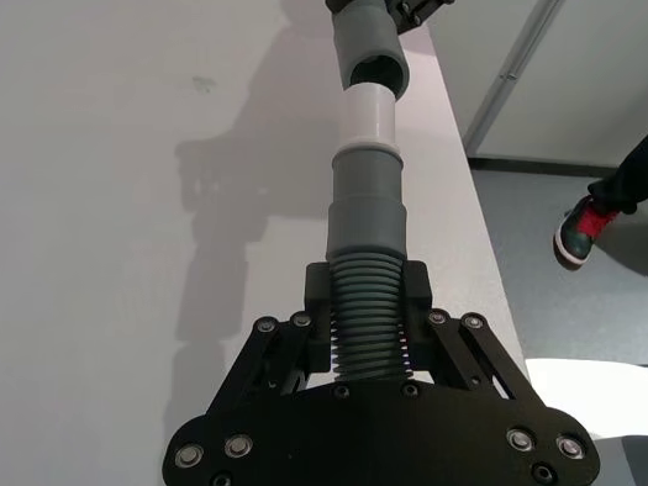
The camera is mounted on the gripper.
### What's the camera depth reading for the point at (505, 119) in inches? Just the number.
46.9

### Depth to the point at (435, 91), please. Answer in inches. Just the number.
15.1

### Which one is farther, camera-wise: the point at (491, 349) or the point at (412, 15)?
point at (412, 15)

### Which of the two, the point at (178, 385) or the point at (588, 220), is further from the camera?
point at (588, 220)

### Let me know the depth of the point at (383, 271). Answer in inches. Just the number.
6.6

